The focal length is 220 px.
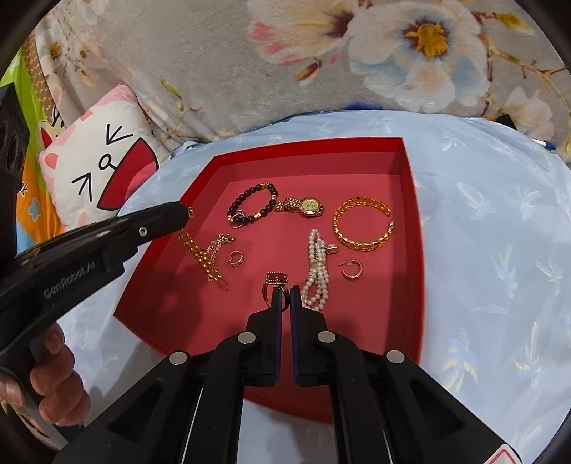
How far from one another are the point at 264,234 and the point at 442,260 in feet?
0.563

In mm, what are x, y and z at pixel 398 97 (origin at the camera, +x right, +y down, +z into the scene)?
(179, -228, 267)

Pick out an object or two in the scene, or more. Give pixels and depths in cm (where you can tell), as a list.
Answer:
- cat-face pillow [100,171]
- red stone [275,280]
- red tray [414,200]: 14.0 cm
- gold chain [200,251]

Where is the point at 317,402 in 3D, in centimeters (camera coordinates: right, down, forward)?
(2.0, 11.0, 12.0)

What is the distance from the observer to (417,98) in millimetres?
252

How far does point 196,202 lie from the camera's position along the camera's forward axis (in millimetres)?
258

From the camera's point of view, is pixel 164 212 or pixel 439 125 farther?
pixel 439 125

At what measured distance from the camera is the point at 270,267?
0.657 feet

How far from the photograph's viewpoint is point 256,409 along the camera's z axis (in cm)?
12.5

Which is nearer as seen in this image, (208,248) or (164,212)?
(164,212)

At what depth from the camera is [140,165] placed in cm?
40.8

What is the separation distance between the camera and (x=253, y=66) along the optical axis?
28.6 centimetres

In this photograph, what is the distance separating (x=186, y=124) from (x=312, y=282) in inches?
19.11

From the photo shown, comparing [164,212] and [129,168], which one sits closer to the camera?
[164,212]

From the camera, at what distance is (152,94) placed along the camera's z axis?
1.191 ft

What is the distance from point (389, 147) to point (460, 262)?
0.134 metres

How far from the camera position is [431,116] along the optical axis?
0.243 m

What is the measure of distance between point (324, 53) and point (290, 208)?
0.823ft
